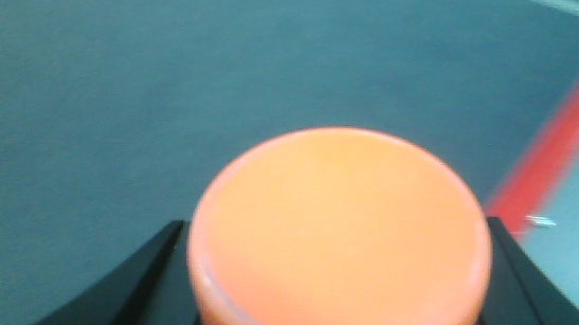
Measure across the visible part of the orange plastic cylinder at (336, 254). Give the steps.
Real span ~ 4.6 cm
Opposite edges: (187, 254), (491, 254)
Span in pixels = 491 - 187 = 304 px
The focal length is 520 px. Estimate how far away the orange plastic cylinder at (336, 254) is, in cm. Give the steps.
Depth = focal length * real span / span in pixels = 520 * 4.6 / 304 = 7.9 cm
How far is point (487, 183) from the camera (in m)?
0.447
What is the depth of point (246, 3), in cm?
60.9
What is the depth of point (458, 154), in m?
0.462
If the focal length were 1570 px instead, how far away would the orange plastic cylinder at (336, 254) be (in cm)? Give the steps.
Depth = focal length * real span / span in pixels = 1570 * 4.6 / 304 = 23.8 cm
